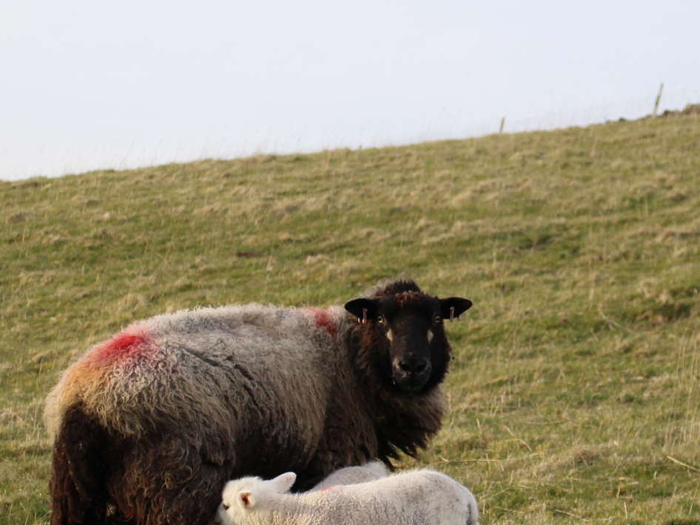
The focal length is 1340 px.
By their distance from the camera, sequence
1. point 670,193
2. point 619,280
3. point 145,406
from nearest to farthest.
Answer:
point 145,406 < point 619,280 < point 670,193

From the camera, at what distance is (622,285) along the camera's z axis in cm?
2113

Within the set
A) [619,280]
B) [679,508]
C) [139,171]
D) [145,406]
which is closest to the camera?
[145,406]

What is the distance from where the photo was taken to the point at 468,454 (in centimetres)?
1441

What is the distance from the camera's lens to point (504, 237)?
990 inches

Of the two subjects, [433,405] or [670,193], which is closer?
[433,405]

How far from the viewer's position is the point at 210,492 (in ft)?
30.5

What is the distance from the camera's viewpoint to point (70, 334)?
70.6ft

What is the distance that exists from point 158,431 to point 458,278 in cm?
1385

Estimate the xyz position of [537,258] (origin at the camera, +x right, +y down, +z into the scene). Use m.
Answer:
(3.33, -0.08, 23.63)

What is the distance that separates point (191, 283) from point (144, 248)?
133 inches

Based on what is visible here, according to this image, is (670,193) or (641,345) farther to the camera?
(670,193)

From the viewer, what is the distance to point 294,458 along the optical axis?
10339 millimetres

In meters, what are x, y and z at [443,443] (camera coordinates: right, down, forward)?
(1.04, 2.01, 14.81)

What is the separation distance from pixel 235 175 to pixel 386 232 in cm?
848

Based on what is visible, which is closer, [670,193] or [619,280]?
[619,280]

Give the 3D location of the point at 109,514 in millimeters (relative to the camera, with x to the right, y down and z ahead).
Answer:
(-1682, 1779, 9577)

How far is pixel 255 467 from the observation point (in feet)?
32.9

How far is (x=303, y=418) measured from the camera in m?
10.4

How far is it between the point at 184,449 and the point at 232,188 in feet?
73.9

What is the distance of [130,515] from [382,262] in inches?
588

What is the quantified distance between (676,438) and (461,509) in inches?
213

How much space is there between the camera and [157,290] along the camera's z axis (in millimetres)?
23549
